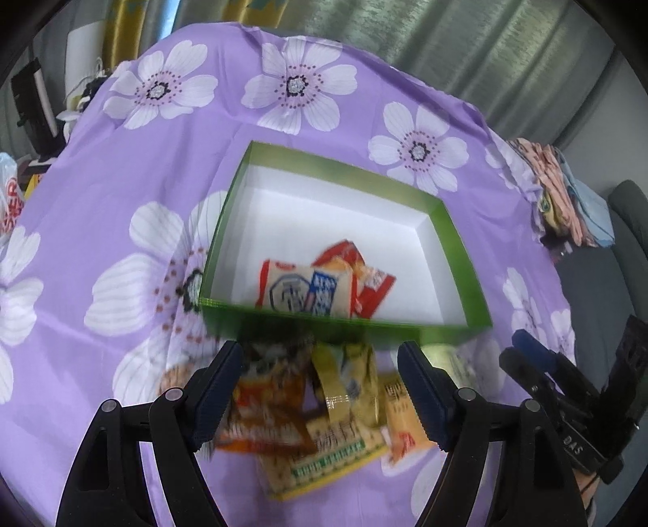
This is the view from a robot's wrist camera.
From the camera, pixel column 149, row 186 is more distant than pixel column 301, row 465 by 8.7 cm.
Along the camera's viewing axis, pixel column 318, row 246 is 28.2 cm out.
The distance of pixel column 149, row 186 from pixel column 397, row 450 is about 37.4 cm.
